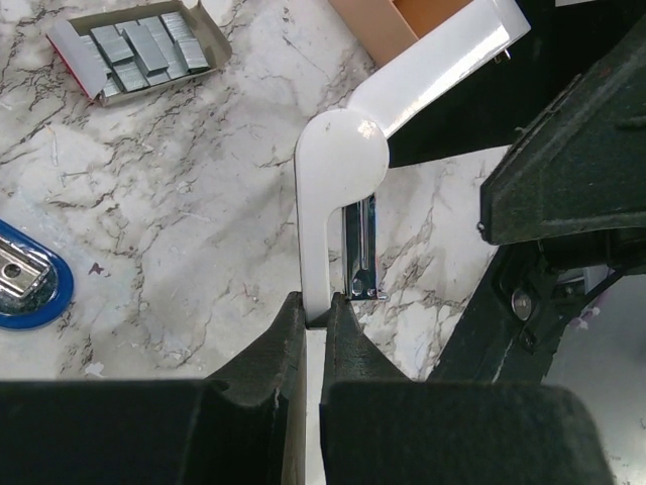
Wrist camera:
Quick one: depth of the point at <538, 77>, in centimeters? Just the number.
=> 16.8
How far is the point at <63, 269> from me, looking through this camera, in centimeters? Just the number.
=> 20.0
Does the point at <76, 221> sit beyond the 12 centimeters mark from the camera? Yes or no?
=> Yes.
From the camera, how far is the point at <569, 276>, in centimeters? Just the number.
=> 44.5
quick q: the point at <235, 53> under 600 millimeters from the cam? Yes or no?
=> Yes.
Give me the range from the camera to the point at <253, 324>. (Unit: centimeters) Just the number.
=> 25.4
